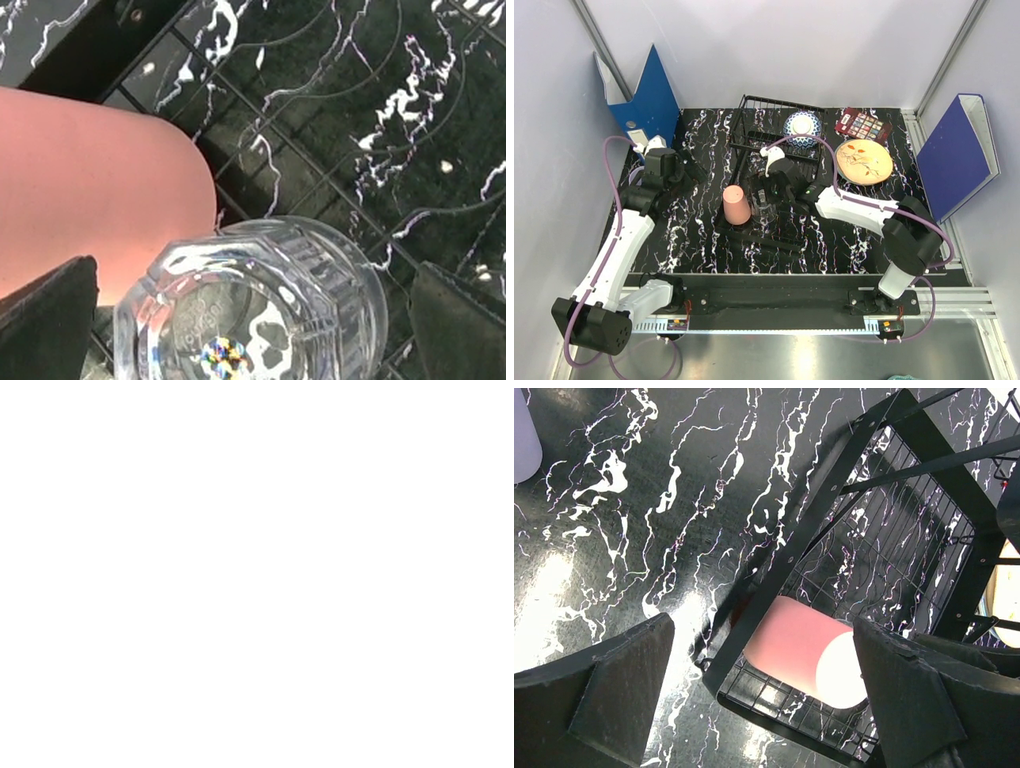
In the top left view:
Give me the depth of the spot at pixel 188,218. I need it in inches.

8.7 in, roughly.

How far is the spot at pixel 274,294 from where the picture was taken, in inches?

Its depth is about 5.8 in.

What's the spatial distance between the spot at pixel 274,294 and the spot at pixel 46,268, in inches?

approx 2.3 in

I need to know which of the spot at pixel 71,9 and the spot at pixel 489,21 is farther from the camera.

The spot at pixel 71,9 is the farther one.

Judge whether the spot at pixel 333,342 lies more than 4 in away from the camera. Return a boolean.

true

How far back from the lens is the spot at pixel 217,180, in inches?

About 10.7 in.

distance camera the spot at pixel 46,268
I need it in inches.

Around 4.7 in.

